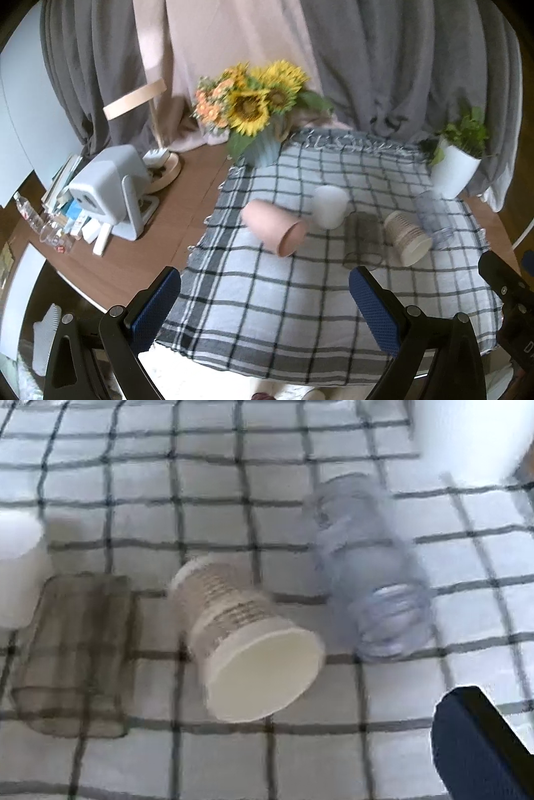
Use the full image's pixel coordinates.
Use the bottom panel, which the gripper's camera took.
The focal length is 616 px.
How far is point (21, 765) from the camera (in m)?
0.34
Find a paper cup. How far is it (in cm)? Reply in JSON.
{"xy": [247, 636], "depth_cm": 32.7}
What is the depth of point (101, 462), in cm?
55.4
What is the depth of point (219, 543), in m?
0.47
